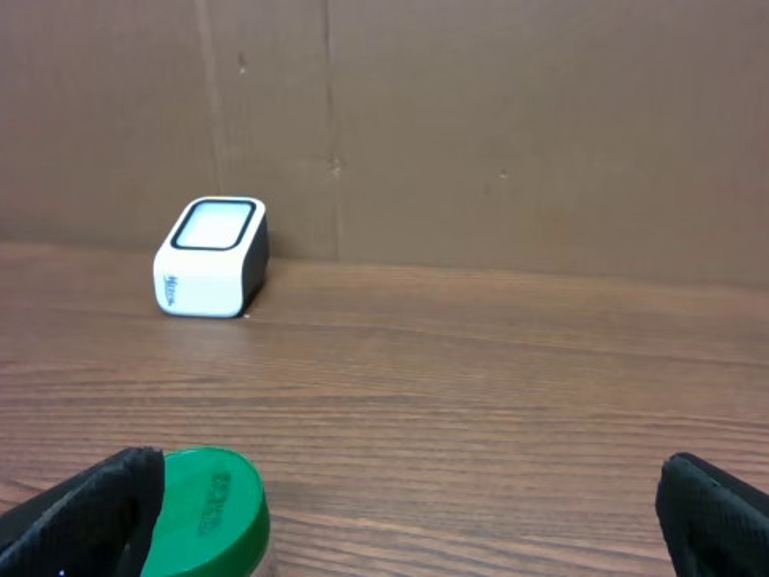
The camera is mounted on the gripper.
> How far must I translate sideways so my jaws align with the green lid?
left: 7.7 cm
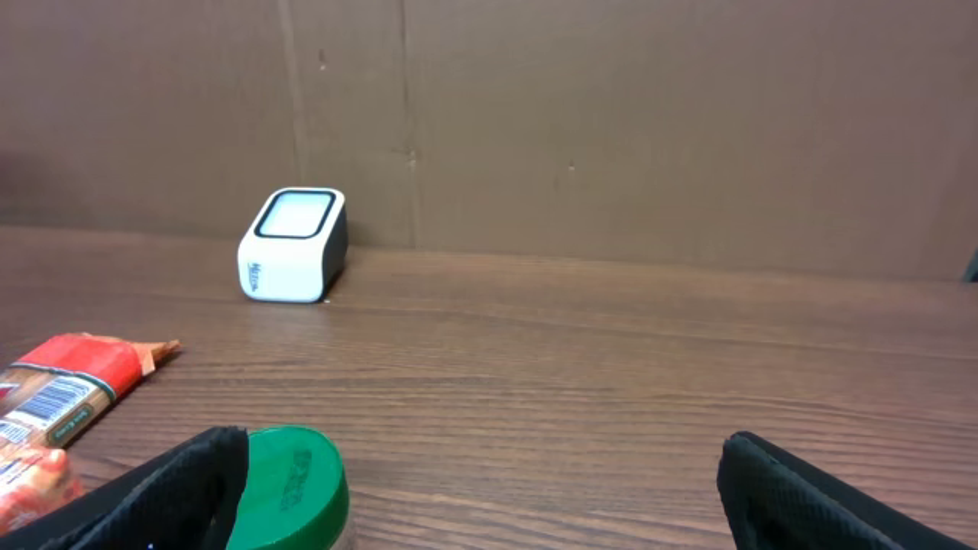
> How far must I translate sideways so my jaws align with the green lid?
left: 7.7 cm
